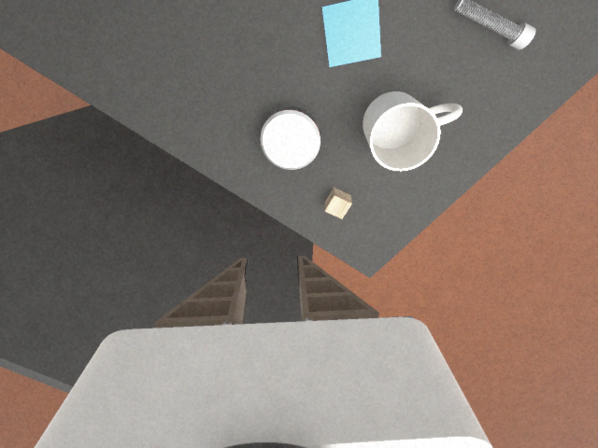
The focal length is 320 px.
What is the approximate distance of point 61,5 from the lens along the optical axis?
406 mm

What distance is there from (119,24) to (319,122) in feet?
0.957

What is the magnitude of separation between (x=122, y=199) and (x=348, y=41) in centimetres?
55.1

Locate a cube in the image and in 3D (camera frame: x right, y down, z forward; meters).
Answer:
(337, 203), at (0.060, -0.033, 0.490)

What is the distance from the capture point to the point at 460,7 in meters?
0.365

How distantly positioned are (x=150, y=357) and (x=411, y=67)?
44.3 centimetres

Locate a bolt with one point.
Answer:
(497, 23)

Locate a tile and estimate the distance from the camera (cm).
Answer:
(352,31), 39.6 cm

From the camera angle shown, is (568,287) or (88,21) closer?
(88,21)

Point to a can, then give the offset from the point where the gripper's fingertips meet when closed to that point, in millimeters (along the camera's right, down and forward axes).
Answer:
(291,138), offset (5, -143, 247)

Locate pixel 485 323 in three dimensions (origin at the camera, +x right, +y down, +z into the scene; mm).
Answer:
(980, 523, 1660)

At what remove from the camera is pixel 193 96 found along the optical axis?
0.453 meters

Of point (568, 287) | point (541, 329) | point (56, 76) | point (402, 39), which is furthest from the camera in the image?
point (541, 329)

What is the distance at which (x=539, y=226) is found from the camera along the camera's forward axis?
53.07 inches

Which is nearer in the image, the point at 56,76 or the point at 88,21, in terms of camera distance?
the point at 88,21

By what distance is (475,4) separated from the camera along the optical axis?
0.362 meters

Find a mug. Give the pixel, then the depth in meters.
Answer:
(405, 130), 0.453 meters

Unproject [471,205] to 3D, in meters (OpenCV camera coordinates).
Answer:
(0.721, -0.076, 1.321)

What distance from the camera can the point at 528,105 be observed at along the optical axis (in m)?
0.428

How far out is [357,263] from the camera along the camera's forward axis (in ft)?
1.924

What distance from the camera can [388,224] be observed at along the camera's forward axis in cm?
53.9

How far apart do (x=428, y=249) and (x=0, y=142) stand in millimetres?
1463
